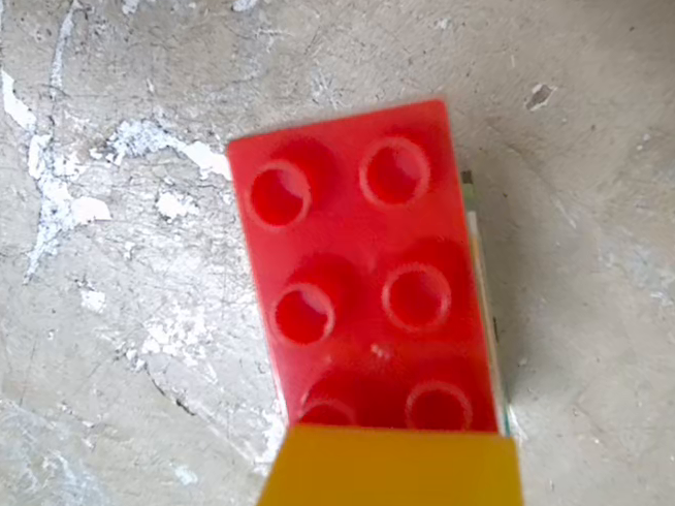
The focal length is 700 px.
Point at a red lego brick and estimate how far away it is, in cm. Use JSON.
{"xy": [348, 191], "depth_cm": 9.9}
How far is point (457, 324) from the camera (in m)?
0.10
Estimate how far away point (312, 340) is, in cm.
10.1
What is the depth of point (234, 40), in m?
0.23
